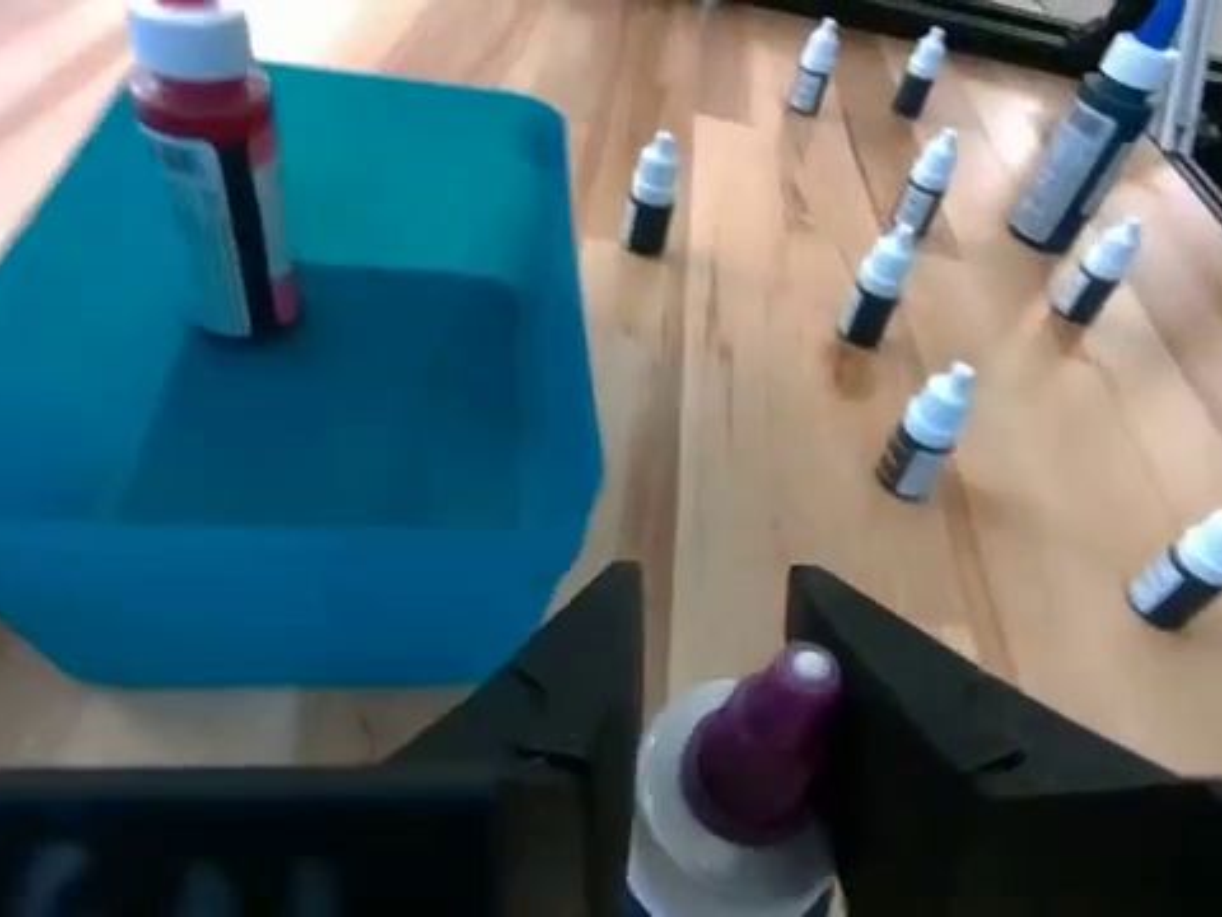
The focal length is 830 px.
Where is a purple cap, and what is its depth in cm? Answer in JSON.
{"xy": [757, 750], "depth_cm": 8.3}
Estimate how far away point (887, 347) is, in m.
0.330
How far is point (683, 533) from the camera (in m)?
0.244
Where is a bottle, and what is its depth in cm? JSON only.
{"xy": [202, 92], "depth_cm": 20.8}
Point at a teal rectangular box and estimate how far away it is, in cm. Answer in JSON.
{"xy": [281, 510], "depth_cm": 22.3}
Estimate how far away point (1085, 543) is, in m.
0.273
